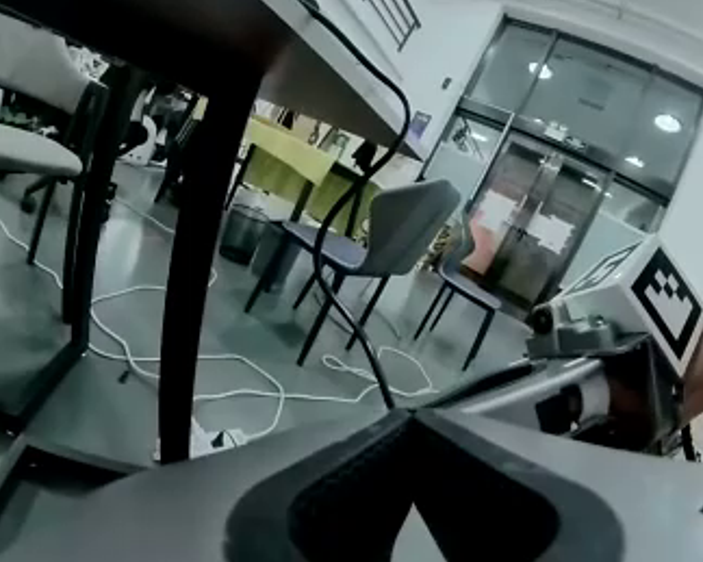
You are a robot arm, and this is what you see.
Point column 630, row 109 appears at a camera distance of 310 cm.
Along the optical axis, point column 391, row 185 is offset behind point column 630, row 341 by 425 cm.
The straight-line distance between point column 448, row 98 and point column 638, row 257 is 485 cm.
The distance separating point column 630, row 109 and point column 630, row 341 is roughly 519 cm.
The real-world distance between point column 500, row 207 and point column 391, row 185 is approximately 153 cm.
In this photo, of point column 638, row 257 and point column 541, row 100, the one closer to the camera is point column 638, row 257.
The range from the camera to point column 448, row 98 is 409 cm.
